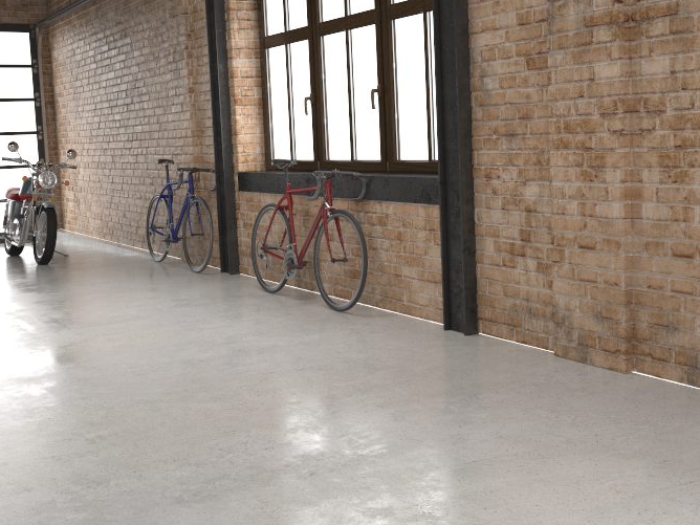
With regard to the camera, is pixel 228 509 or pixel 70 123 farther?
pixel 70 123

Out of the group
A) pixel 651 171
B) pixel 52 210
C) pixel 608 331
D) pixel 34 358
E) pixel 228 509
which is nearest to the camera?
pixel 228 509

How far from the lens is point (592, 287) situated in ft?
14.9

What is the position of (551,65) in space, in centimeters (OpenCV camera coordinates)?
(102, -99, 462)

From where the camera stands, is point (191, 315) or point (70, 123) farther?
point (70, 123)

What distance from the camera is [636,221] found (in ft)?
14.2

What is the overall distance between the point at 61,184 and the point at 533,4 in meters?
10.2

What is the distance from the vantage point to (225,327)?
19.7 feet

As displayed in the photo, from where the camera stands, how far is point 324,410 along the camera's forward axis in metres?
4.10

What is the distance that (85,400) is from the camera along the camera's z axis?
14.6ft

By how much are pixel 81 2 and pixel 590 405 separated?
9.18 m

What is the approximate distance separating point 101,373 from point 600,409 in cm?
259

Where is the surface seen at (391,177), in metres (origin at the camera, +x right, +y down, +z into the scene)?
(0.27, -0.56, 6.07)

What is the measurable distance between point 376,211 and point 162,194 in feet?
13.9

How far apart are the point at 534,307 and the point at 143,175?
21.1ft

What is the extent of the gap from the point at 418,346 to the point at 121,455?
2049mm

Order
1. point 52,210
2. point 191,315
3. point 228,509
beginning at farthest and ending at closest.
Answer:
point 52,210
point 191,315
point 228,509

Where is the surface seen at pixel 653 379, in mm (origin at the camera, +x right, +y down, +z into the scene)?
(1415, 547, 4319)

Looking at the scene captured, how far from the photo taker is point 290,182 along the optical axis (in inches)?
288

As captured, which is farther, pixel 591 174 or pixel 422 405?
pixel 591 174

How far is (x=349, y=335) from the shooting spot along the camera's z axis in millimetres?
5585

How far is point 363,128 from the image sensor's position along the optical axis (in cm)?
683

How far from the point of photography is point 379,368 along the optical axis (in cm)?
478
